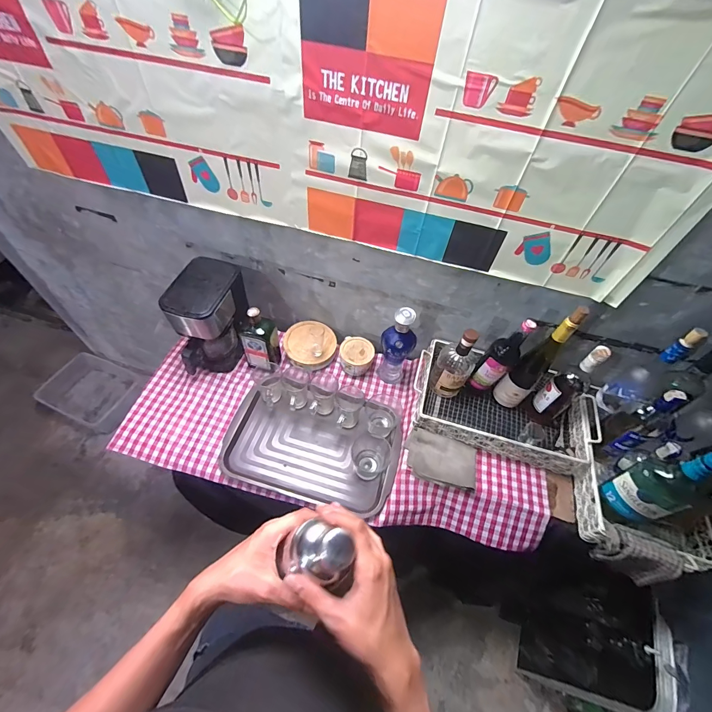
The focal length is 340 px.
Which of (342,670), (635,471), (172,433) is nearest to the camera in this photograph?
(342,670)

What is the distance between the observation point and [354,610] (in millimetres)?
332

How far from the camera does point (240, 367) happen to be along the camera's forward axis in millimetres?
981

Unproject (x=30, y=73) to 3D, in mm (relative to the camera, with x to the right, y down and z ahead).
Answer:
(-648, -562, 680)

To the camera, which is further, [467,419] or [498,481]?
[467,419]

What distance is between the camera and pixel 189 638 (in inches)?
14.67

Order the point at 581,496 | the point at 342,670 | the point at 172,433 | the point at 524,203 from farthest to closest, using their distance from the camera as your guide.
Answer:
the point at 172,433 → the point at 581,496 → the point at 524,203 → the point at 342,670

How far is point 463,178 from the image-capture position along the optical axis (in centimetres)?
62.7

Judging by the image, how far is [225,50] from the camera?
0.573 metres

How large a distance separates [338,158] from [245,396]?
622 mm

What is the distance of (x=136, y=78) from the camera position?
633 millimetres

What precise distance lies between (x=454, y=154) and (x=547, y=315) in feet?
1.448

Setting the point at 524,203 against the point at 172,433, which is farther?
the point at 172,433

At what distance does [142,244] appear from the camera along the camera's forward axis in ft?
3.296

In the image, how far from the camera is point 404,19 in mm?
485

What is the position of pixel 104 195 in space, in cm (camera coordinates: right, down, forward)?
(-65.2, -41.8, 88.8)

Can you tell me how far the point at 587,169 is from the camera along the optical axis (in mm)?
564

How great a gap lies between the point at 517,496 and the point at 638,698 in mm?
481

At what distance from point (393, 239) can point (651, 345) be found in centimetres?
63.7

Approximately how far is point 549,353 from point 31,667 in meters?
1.780

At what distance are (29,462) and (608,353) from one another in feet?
7.065

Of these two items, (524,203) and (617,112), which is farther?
(524,203)

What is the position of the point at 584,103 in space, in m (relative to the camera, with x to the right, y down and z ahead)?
(0.338, -0.373, 0.505)
